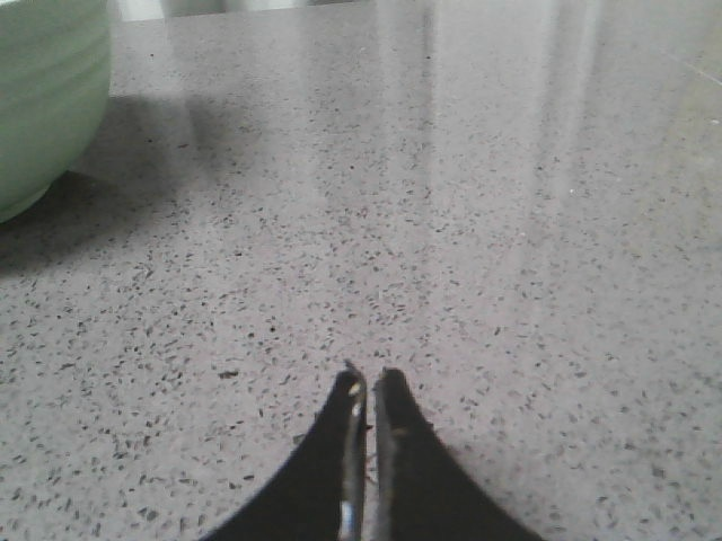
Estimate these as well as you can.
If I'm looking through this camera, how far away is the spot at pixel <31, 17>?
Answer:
Approximately 19.3 centimetres.
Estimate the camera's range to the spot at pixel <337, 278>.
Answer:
Approximately 21.0 centimetres.
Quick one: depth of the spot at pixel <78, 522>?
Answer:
Approximately 13.8 centimetres.
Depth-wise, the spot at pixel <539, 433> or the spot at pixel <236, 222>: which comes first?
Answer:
The spot at pixel <539, 433>.
